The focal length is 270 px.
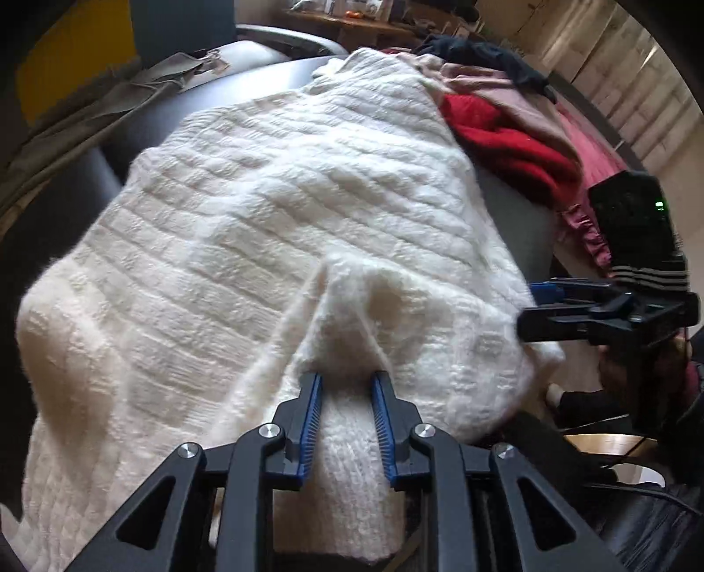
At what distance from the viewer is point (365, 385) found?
0.383 feet

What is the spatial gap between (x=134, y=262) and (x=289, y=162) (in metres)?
0.135

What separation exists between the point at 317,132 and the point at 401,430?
253 millimetres

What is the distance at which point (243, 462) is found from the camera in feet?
0.193

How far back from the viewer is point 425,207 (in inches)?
7.08

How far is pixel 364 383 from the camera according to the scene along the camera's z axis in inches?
4.59

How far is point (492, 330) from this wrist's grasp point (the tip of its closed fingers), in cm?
8.7

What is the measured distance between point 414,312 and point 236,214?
12.8 cm

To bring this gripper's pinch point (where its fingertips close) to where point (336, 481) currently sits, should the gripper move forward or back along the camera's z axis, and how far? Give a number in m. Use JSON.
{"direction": "back", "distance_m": 0.032}

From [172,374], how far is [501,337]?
186mm

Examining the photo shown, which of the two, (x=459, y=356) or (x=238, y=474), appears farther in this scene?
(x=459, y=356)

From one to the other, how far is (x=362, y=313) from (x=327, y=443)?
5.8 cm

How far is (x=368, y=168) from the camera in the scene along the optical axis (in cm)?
18.5

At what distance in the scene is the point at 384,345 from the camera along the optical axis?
12.5 cm

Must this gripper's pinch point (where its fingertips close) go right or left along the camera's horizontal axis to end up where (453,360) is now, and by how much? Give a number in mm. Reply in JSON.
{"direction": "right", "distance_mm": 55}

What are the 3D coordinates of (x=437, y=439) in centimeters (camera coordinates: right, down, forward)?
(2.7, 3.9, 6.9)

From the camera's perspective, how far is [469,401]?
4.84 inches

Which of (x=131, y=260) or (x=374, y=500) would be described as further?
(x=131, y=260)

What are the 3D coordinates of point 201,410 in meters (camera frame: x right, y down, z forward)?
(-0.078, 0.056, 0.124)

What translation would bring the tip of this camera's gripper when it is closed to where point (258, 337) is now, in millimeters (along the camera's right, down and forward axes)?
(-48, -18, 13)

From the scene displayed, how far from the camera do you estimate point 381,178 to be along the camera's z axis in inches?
7.22

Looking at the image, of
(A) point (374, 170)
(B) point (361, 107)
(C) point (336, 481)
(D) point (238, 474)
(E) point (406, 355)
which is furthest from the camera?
(B) point (361, 107)

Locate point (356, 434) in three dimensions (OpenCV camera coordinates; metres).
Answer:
(0.004, 0.053, 0.104)

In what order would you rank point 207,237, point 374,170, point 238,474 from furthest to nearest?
point 374,170, point 207,237, point 238,474

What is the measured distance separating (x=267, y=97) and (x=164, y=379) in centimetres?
31.5

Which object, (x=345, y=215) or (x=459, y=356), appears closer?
(x=459, y=356)

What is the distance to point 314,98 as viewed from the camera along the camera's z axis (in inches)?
10.26
